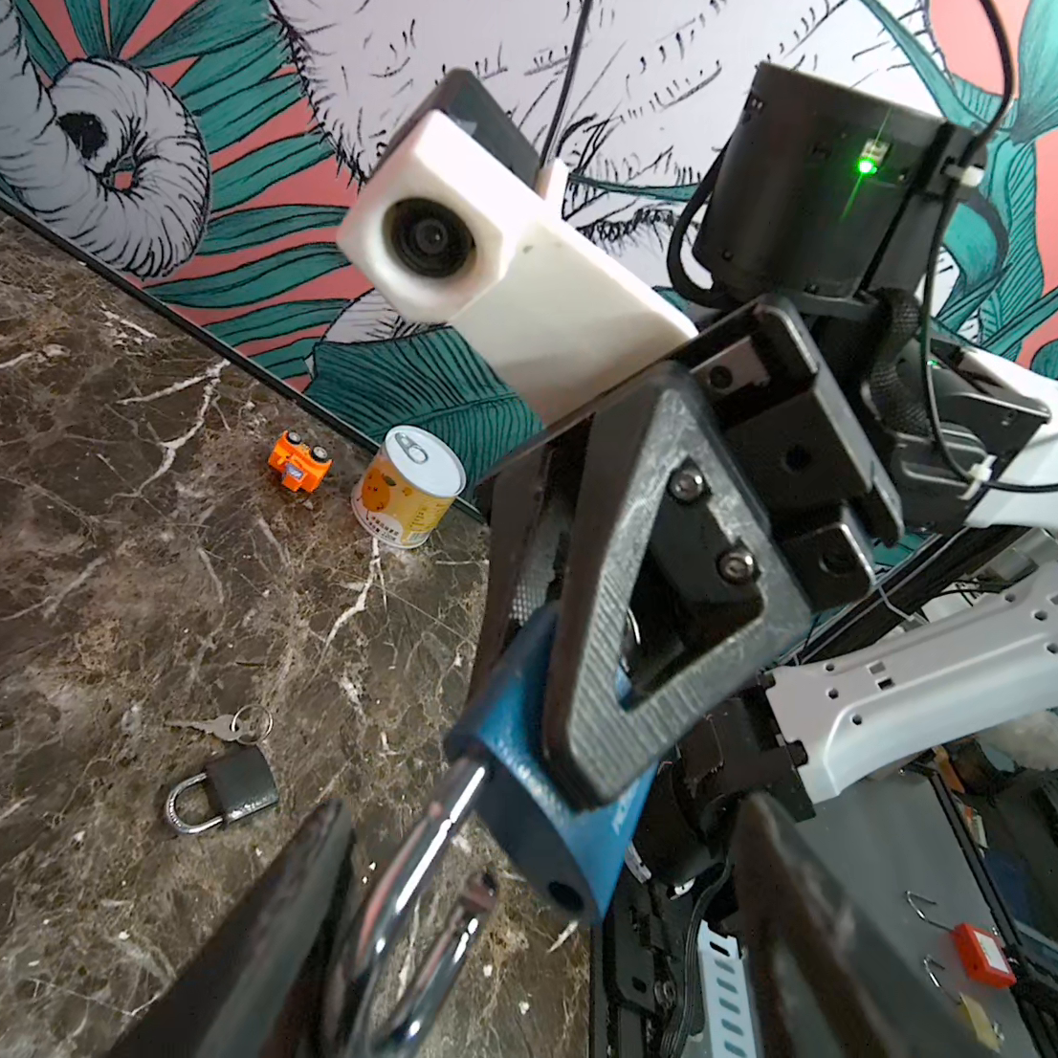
Q: How wide does the can measure?
A: Something like 7.0 cm.
Q: how far between the can at (410, 487) and the orange toy at (298, 461)
A: About 8.8 cm.
